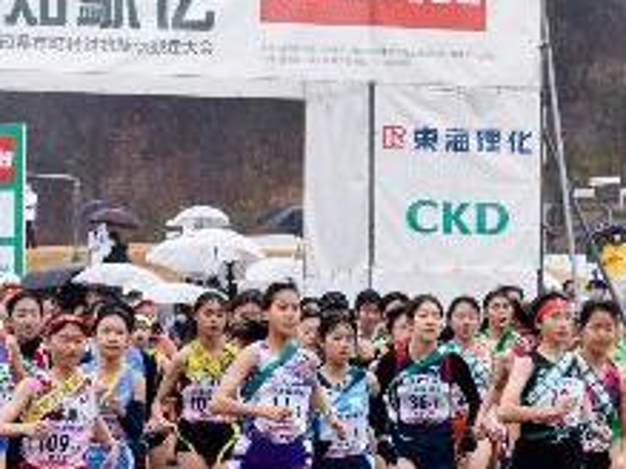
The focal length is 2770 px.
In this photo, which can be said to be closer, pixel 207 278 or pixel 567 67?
pixel 207 278

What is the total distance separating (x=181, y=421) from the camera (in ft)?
58.7

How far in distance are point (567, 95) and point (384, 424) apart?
60.0 m

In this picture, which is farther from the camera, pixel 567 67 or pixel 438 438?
pixel 567 67

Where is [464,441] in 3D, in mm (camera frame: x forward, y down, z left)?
(18248, 1369, -1001)

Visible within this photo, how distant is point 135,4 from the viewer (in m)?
26.3

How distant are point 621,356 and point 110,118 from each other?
51123 mm

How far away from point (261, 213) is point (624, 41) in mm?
14682

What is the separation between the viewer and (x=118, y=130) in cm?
6881

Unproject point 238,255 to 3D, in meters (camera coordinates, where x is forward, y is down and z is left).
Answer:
(39.61, 0.31, 1.06)

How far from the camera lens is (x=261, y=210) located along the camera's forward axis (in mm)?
66814

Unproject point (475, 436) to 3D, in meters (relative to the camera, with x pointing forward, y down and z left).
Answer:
(17.95, 1.31, -1.06)

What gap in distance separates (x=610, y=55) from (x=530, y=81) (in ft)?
158

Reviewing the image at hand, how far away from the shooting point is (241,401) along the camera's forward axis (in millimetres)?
14707

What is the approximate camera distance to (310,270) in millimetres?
27896

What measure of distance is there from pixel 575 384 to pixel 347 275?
13341 millimetres

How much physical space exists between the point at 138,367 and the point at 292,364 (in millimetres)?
3368

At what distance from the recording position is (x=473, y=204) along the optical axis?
27.8 metres

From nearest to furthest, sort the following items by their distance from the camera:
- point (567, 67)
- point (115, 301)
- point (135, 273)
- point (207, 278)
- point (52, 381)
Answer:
point (52, 381) → point (115, 301) → point (135, 273) → point (207, 278) → point (567, 67)

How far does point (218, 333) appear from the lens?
17.8 meters

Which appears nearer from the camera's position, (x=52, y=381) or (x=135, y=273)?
(x=52, y=381)

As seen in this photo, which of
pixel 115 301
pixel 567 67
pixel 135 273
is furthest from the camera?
pixel 567 67

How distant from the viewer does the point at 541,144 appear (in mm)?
28359
